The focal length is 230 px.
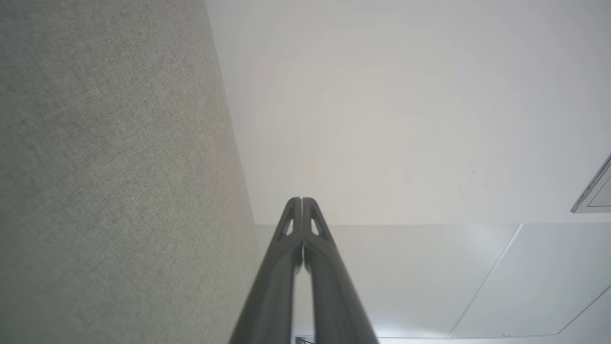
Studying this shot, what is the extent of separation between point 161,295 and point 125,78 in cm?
17.7

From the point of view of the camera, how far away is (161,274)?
0.194m

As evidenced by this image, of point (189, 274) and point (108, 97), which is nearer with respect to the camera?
point (108, 97)

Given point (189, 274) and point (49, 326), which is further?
point (189, 274)

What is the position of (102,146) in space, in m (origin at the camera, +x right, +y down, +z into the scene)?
(-0.126, -0.010, 0.143)

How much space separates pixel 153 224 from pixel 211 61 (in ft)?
0.755

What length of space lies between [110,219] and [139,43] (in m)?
0.132

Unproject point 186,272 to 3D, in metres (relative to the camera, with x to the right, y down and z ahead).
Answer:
(-0.118, 0.109, 0.231)

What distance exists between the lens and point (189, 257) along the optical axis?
0.777 ft

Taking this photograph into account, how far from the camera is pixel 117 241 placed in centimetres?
15.2

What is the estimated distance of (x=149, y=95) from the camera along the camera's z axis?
186 millimetres

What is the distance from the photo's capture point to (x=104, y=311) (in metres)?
0.143

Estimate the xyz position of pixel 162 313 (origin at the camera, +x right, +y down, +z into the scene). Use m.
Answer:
(-0.123, 0.130, 0.197)

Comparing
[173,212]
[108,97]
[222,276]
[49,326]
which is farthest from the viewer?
[222,276]

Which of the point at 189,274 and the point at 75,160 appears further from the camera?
the point at 189,274

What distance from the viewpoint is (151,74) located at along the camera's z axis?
189mm

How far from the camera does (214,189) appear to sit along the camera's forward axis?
298mm

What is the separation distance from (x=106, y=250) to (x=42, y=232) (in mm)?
41

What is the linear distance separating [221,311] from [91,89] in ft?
1.014

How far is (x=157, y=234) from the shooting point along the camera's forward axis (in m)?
0.189

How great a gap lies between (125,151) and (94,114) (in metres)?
0.031

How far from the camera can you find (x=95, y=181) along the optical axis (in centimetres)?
13.8

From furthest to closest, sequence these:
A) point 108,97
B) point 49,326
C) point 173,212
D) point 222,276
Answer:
point 222,276
point 173,212
point 108,97
point 49,326
